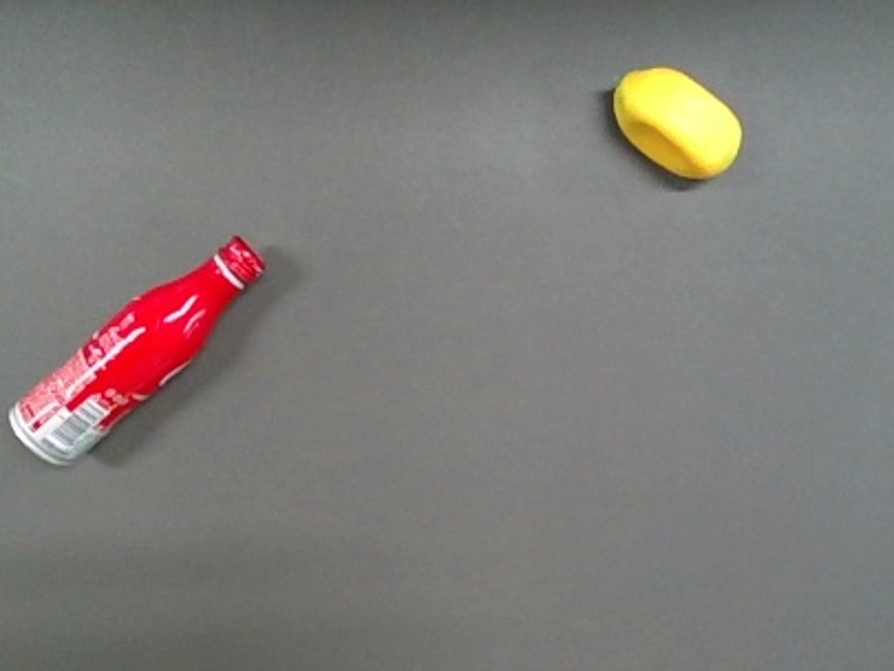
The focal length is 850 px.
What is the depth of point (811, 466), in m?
0.589
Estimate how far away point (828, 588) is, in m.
0.601
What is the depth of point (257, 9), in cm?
54.8
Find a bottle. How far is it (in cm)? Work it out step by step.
Location: (157, 334)
Opposite edges: (26, 447), (252, 252)
Size in pixels = sqrt((252 - 26)^2 + (447 - 252)^2) = 298 px
Actual size: about 19.3 cm
Depth = focal length * actual size / size in pixels = 850 * 19.3 / 298 = 55.1 cm
